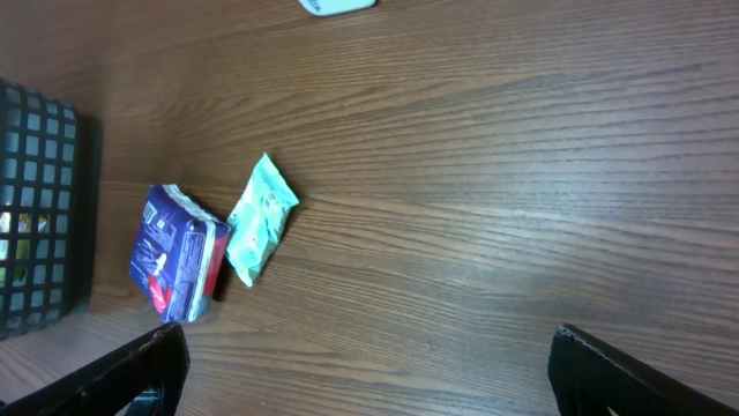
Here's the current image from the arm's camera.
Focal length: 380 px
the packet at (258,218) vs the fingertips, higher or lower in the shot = Higher.
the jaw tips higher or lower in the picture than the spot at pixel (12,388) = Higher.
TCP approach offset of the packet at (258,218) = 30.4 cm.
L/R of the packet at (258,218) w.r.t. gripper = Left.
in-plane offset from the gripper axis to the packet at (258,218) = 12.3 cm to the left, 11.6 cm down.
